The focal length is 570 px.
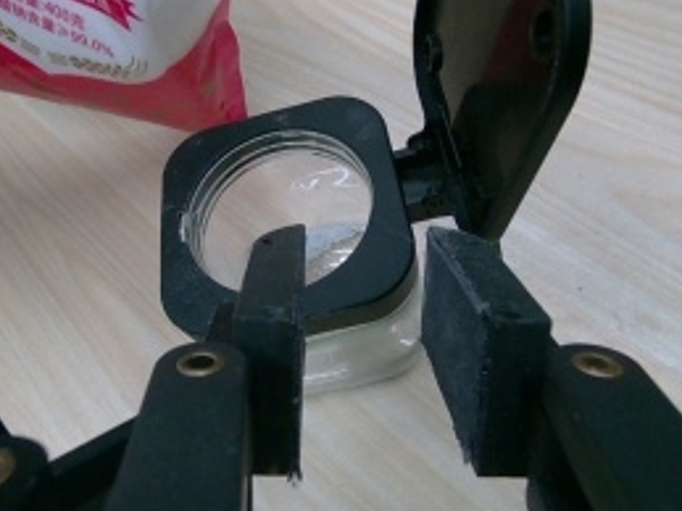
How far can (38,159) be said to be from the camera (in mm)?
312

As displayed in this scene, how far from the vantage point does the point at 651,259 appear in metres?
0.23

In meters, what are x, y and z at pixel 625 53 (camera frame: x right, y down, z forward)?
(0.135, -0.096, 0.272)

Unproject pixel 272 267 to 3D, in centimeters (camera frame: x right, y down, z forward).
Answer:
(-1.1, 0.2, 9.3)

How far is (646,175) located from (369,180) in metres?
0.14

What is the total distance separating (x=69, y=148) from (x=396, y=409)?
0.748ft

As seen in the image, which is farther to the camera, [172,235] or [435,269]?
[172,235]

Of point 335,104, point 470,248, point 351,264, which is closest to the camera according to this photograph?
point 470,248

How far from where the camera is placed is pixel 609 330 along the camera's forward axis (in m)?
0.22

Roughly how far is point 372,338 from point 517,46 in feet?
0.48

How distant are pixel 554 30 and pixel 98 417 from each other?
226 mm

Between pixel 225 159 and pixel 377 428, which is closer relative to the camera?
pixel 225 159

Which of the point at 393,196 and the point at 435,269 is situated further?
the point at 393,196

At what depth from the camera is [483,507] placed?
200mm

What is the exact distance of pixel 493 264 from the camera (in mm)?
90

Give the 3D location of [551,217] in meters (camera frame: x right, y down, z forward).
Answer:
(0.088, -0.016, 0.242)

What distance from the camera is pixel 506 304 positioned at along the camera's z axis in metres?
0.08

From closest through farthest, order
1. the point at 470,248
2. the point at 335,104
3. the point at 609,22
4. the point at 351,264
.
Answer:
the point at 470,248
the point at 351,264
the point at 335,104
the point at 609,22

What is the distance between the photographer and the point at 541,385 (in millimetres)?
74

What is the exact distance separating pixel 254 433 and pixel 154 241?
212 millimetres

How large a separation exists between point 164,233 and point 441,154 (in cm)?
8.5

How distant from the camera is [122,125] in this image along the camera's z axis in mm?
312

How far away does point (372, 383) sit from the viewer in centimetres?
22.5
